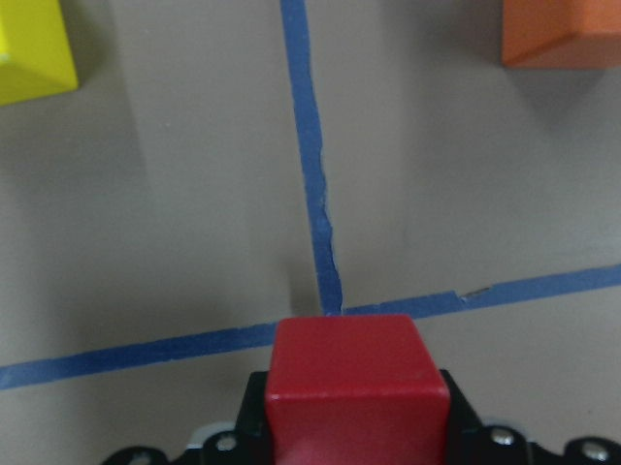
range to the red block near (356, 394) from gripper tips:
1.5 inches.
